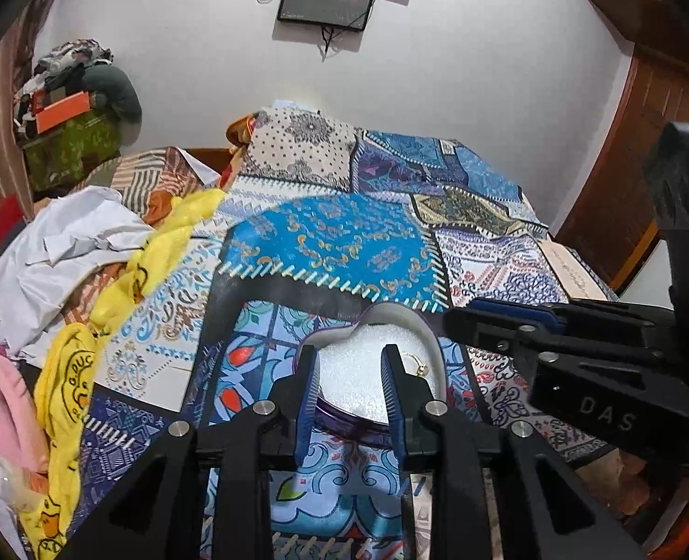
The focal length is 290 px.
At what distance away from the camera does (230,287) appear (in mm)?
225

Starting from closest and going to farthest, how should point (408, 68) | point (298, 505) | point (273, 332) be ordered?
point (298, 505), point (273, 332), point (408, 68)

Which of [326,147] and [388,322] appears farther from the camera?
[326,147]

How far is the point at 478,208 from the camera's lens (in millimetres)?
506

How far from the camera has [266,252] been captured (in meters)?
0.248

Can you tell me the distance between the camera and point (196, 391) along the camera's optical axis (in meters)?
0.174

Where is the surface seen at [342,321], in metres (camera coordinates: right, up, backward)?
(-0.001, -0.032, -0.223)

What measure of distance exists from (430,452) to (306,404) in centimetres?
4.2

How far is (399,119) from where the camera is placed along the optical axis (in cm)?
131.5

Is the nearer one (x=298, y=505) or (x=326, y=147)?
(x=298, y=505)

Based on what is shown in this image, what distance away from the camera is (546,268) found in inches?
11.70

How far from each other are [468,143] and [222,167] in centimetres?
134.8

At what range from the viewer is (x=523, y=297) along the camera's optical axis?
0.251 m

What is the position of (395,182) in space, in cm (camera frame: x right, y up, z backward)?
(12.0, 23.0, -63.8)

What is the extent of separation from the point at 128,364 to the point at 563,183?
8.143 feet

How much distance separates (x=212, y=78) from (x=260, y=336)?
1.435 meters

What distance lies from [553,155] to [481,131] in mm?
666

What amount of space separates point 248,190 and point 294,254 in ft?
0.991

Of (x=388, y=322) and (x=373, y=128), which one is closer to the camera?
(x=388, y=322)

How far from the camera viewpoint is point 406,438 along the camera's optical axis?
6.9cm

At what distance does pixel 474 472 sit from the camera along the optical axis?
1.97 inches

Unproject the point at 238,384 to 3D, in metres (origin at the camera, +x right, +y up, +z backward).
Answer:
(-0.072, -0.070, -0.174)

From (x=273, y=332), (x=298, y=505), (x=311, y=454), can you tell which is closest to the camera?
(x=298, y=505)
